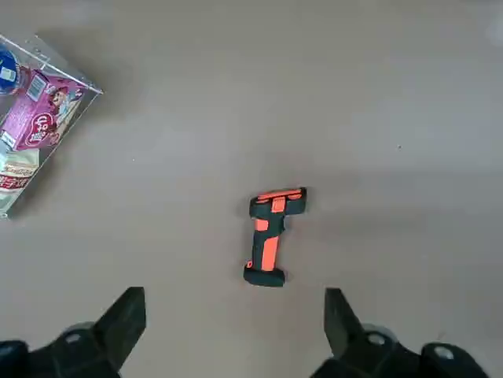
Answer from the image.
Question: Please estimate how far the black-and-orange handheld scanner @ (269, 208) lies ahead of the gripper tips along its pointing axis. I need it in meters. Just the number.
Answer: 0.381

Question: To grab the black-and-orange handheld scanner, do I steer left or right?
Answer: right

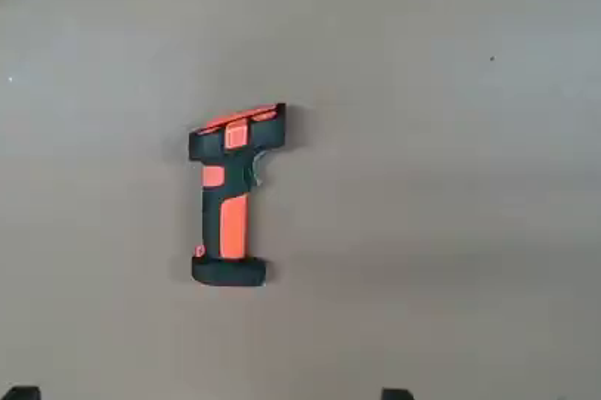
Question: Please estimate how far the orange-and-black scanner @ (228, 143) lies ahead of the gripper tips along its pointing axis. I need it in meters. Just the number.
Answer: 0.404

